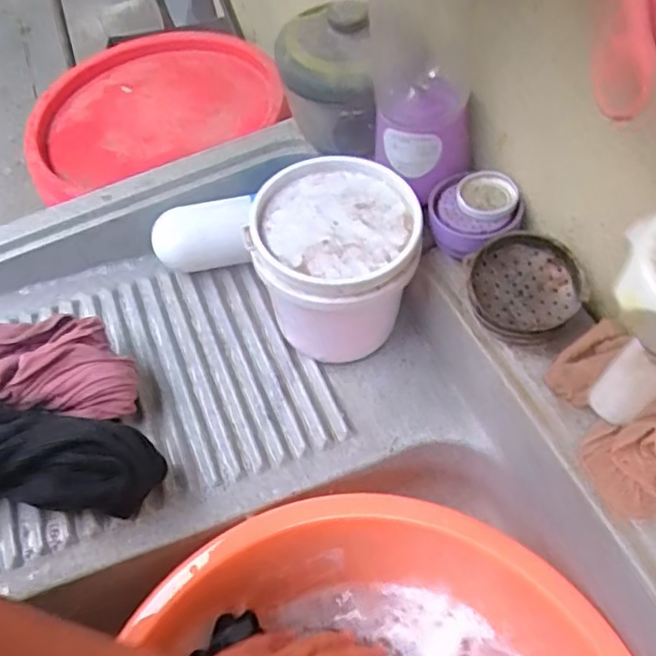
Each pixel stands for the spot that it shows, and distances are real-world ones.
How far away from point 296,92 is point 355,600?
41.7 centimetres

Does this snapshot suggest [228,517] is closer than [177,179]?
Yes

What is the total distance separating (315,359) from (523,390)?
0.589 ft

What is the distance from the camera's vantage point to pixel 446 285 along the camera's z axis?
0.456 meters

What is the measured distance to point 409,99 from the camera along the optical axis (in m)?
0.440

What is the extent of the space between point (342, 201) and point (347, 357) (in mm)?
133

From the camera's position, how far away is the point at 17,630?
30.1 cm

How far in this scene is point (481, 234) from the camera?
0.434 metres

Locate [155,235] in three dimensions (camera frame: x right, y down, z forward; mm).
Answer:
(-154, -82, 536)

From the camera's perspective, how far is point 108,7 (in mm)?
2194

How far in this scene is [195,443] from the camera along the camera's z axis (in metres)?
0.470

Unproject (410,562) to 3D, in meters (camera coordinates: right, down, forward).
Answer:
(0.064, 0.180, 0.460)

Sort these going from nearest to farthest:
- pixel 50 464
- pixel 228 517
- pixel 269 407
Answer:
pixel 50 464
pixel 228 517
pixel 269 407

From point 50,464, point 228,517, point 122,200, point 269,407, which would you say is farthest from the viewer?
point 122,200

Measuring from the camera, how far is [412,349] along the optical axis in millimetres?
510

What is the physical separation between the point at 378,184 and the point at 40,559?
36.6 cm

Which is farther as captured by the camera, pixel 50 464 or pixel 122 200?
pixel 122 200

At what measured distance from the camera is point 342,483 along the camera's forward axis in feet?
1.555

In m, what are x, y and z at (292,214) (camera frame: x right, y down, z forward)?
(-0.027, -0.087, 0.459)

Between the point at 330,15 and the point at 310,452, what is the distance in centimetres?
34.5

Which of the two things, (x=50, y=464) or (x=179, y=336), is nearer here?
(x=50, y=464)

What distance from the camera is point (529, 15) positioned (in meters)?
0.392

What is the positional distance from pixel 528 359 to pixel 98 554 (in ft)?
1.072
